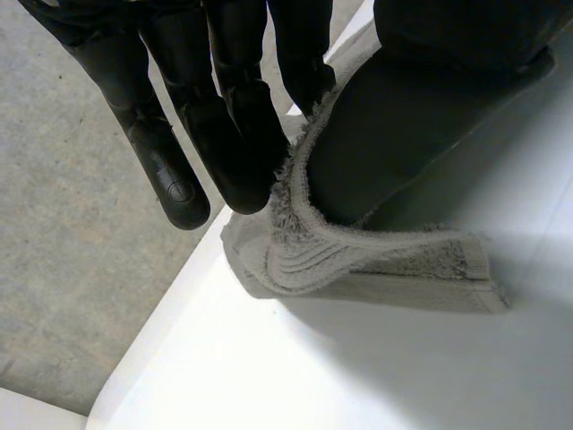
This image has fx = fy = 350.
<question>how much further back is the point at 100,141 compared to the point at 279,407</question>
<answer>0.354 metres</answer>
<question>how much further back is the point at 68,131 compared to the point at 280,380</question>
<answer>0.322 metres</answer>
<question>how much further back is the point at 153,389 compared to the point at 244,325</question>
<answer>0.091 metres</answer>
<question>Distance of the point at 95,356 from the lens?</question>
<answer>0.576 metres</answer>
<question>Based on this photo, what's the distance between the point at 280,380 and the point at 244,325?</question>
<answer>0.086 metres</answer>
